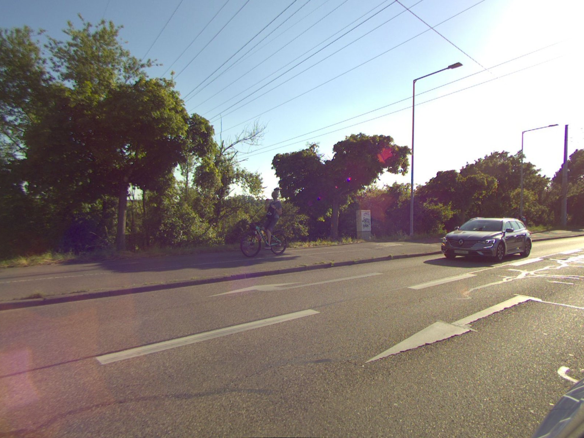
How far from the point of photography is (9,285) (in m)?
6.41

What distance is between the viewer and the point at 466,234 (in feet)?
41.2

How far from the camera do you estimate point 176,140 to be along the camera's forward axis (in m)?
9.84

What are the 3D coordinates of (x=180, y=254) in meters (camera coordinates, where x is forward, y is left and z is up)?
(10.53, 3.27, -1.00)

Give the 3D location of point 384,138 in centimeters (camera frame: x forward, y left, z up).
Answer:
(1580, -401, 335)

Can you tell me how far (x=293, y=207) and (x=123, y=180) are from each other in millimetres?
10470

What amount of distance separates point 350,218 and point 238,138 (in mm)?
10493

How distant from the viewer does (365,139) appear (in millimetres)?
15327

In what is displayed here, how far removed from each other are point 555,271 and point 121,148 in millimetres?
13004

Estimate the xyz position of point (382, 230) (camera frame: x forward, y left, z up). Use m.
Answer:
(22.39, -5.57, -0.64)

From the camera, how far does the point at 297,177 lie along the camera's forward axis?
1608 cm

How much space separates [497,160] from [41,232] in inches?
1596

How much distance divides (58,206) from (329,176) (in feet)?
34.6

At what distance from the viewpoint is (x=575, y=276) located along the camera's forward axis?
903 cm

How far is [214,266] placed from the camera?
29.6ft

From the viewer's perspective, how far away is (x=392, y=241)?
16.3 meters

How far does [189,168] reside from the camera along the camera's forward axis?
63.3ft

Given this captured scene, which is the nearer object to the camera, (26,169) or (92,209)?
(26,169)

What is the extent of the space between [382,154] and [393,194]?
9.64 m

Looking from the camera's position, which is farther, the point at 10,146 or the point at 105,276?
the point at 10,146

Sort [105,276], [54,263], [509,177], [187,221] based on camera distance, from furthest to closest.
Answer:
[509,177]
[187,221]
[54,263]
[105,276]

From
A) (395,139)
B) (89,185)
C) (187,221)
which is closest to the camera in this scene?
(89,185)
